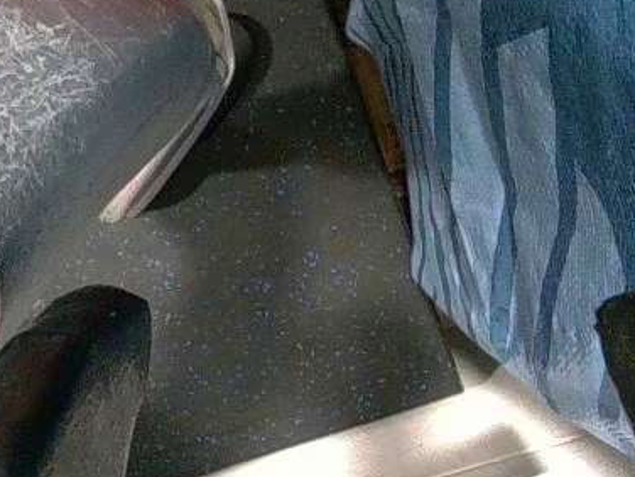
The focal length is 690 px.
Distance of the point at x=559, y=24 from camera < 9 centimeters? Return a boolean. false
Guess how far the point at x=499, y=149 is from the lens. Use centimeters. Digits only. 28.3
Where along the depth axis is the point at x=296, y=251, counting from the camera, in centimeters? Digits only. 60.9
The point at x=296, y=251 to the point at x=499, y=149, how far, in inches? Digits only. 13.5
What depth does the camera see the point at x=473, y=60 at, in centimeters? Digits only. 27.1
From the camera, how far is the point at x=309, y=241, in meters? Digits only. 0.608
